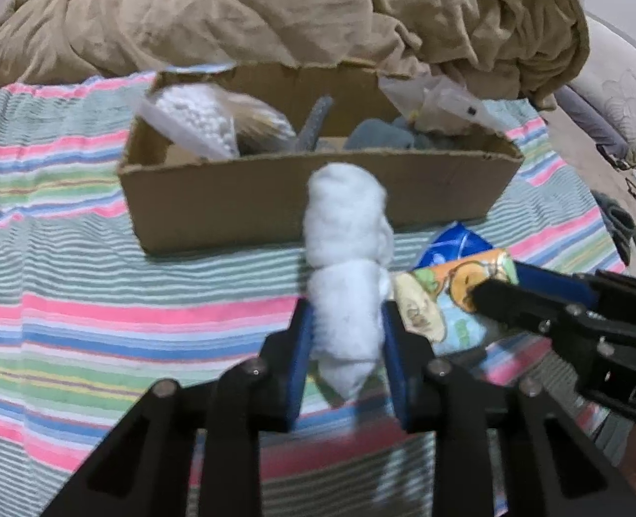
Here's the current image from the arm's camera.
Input: Range to point (x=116, y=338)? Tell me briefly.
Output: Point (x=116, y=338) appears at a camera distance of 126 mm.
Input: What's the distance from my viewpoint to point (x=470, y=258)? Tell me briefly.
Output: From where the picture was taken, point (x=470, y=258) is about 136 mm away.
Input: Please report the distance between the lens and point (x=565, y=323). Tell me briefly.
Output: Point (x=565, y=323) appears at a camera distance of 82 mm.
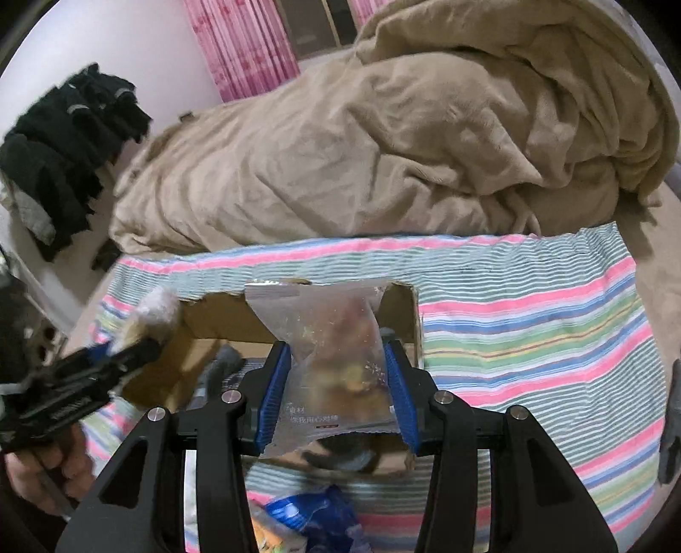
Input: Range to point (x=172, y=317)? Tell me briefly.
Output: Point (x=172, y=317) appears at a camera distance of 181 mm.
Input: What's the distance from my viewpoint to point (x=236, y=82)? Tell me briefly.
Output: From where the picture was taken, point (x=236, y=82) is about 1977 mm away.
Input: Please report the distance between the lens and point (x=368, y=296). Tell me briefly.
Output: Point (x=368, y=296) appears at a camera distance of 123 mm.
